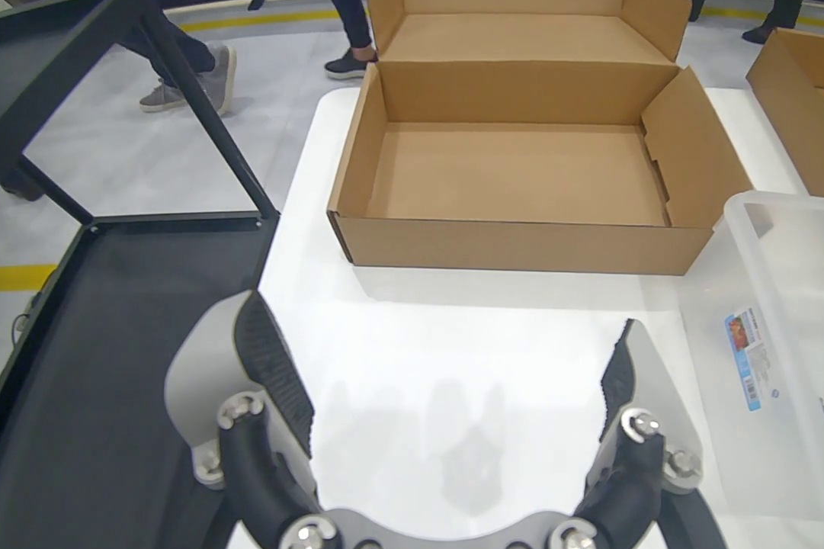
Prompt: Suppose you stand behind the camera facing the same way. Which shoulder, right or left, is the cardboard box @ (549,168) farther from?
Response: Left

Prompt: Which half of the picture would contain the part of the cardboard box @ (549,168), right or left, after a flip that keeps the left and right edges where they are?
Response: Right

